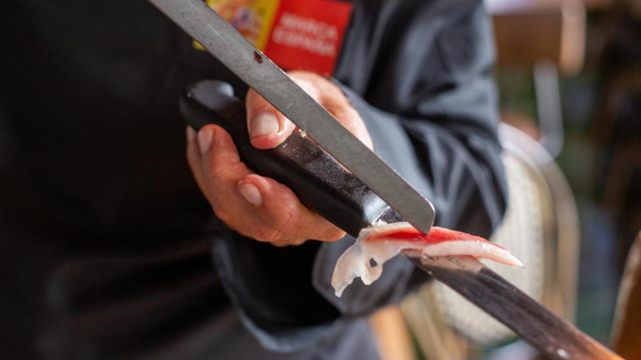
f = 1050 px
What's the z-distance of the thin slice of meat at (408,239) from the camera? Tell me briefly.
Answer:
55.4 cm, roughly.
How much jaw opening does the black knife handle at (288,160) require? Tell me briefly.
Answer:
About 2.7 cm across.
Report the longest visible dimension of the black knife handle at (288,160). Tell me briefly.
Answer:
Best guess, 12.6 cm.
